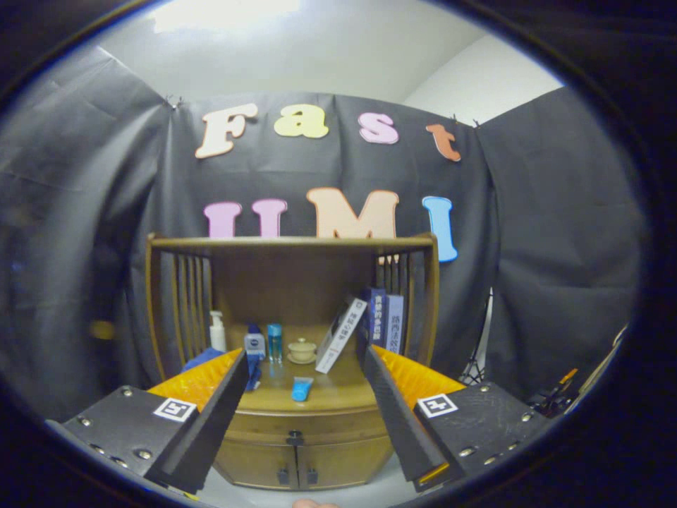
how far away is the small blue tube at pixel column 302, row 388 from the white pump bottle at pixel column 217, row 331
[mm] No need to be exact. roughly 304 mm
how far away is the small pale lidded cup at pixel column 302, row 350 from the countertop at pixel column 338, row 395
[mm] No need to be exact. roughly 200 mm
how far away is the white box at pixel column 340, row 335 from point column 368, row 327
[mm] No need to be exact. roughly 75 mm
how far away is point column 376, row 209 from the dark blue bottle at pixel column 254, row 346
[mm] No need to be exact. roughly 668 mm
